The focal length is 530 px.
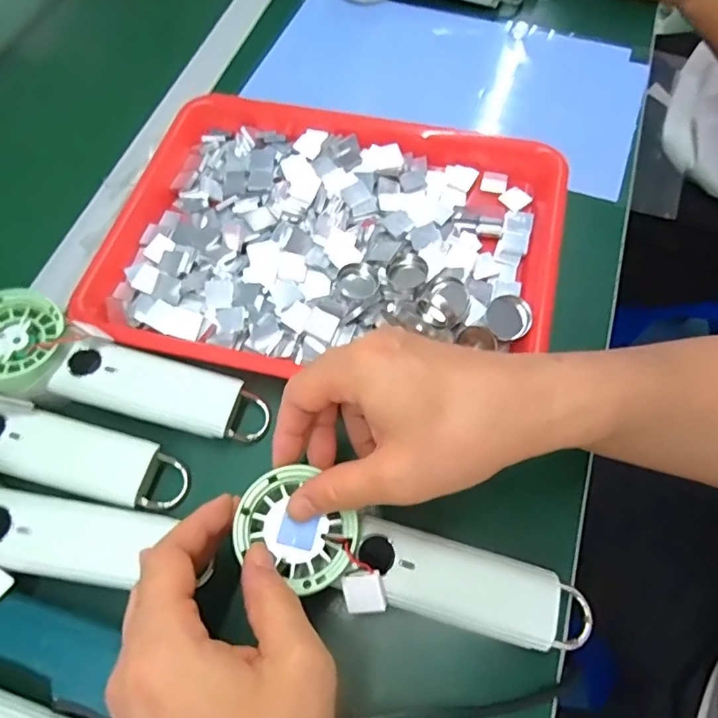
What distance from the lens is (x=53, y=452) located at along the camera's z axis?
0.323m

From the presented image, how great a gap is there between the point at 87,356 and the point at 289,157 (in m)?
0.231

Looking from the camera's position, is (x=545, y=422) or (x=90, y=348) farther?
(x=90, y=348)

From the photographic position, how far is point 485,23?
1.819 ft

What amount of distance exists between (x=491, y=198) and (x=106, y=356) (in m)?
0.315

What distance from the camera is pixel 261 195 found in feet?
1.428

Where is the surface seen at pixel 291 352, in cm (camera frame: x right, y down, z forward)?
(-4.8, -0.4, 37.4)

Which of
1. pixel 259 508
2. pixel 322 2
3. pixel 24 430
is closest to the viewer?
pixel 259 508

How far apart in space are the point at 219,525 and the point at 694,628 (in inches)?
17.83

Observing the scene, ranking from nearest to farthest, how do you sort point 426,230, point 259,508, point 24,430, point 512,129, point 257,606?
point 257,606 → point 259,508 → point 24,430 → point 426,230 → point 512,129

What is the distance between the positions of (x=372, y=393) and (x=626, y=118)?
0.533 meters

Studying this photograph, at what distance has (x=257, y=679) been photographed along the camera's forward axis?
0.194 metres

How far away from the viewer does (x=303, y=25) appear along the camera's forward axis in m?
0.601

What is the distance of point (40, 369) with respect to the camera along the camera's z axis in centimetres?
33.1

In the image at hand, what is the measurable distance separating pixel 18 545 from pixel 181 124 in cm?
34.6

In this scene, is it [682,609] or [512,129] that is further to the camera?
[512,129]

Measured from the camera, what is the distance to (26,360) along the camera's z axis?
13.03 inches

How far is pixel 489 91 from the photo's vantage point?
0.629 metres

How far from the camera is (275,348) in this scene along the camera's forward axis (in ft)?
1.220

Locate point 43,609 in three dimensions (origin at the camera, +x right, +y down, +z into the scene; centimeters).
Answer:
(-17.8, 14.2, 29.8)

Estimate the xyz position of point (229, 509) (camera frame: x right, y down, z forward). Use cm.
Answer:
(-6.6, 7.6, 26.8)

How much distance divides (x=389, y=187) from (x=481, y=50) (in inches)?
11.13
